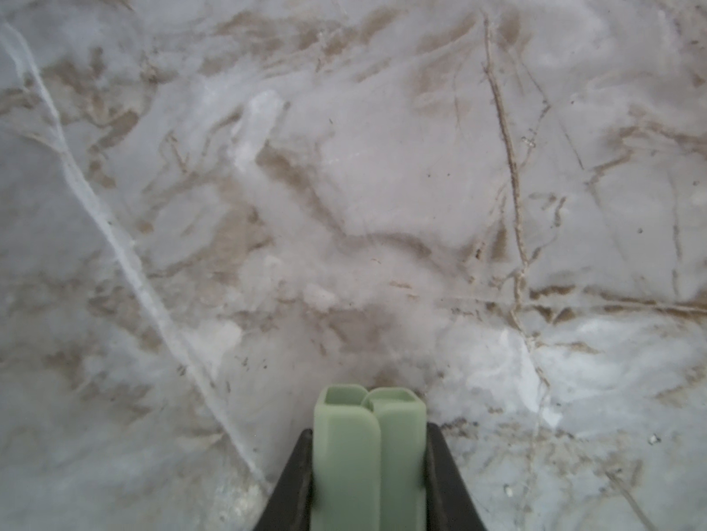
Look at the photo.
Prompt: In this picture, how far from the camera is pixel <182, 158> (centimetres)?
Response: The range from the camera to pixel <182, 158> is 10.7 cm.

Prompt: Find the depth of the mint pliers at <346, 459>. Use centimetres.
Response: The z-distance from the camera to the mint pliers at <346, 459> is 7.2 cm.

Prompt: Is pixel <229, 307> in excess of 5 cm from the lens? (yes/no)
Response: Yes

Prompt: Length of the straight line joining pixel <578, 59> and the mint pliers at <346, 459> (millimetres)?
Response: The distance separating pixel <578, 59> and the mint pliers at <346, 459> is roughly 154 mm.

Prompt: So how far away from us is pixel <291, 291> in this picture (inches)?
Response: The depth of pixel <291, 291> is 4.0 in.

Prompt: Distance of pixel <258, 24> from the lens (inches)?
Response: Pixel <258, 24> sits 4.5 in from the camera.

